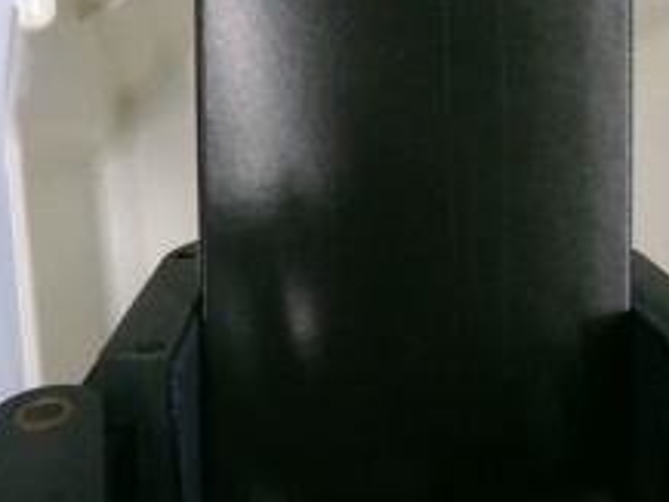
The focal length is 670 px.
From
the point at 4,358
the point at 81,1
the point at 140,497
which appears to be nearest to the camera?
the point at 140,497

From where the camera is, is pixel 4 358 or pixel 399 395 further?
pixel 4 358

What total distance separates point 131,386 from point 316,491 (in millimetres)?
25

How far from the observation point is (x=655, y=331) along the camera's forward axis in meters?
0.074

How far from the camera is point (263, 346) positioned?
7.8cm

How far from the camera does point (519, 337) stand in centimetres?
7.8

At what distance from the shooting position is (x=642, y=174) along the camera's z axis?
23.2 centimetres

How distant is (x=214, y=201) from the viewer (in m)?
0.078

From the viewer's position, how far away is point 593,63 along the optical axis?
7.7 cm

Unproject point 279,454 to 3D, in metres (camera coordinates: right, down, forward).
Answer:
(-0.006, 0.024, 0.078)

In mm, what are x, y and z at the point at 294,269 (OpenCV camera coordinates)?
(-5, 2, 78)

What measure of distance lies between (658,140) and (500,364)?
0.585 ft

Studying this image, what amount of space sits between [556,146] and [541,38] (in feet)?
0.041

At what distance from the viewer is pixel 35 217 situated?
181mm

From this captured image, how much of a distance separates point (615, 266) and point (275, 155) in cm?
4.2

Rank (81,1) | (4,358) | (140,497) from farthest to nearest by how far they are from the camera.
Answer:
(4,358) → (81,1) → (140,497)

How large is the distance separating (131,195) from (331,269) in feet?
0.484

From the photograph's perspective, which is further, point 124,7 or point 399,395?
point 124,7

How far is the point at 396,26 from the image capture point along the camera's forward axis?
3.01 inches

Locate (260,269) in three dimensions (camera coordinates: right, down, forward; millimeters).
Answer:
(-9, 2, 78)

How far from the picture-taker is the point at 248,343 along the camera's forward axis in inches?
3.07

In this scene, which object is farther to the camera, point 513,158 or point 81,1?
point 81,1

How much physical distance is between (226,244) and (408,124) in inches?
0.99
